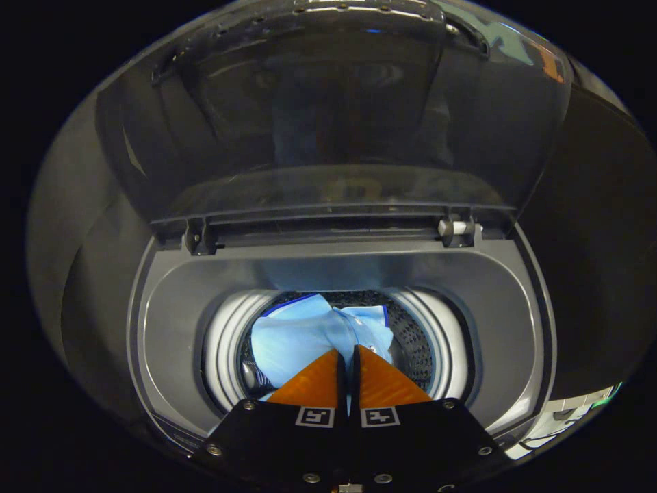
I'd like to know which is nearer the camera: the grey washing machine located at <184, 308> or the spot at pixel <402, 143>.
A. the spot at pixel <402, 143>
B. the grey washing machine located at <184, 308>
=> A
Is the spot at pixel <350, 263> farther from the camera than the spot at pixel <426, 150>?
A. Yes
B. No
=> A
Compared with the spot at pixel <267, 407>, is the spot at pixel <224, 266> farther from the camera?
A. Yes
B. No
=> A
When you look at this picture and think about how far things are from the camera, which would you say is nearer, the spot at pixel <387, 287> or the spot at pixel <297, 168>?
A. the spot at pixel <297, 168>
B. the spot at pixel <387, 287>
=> A
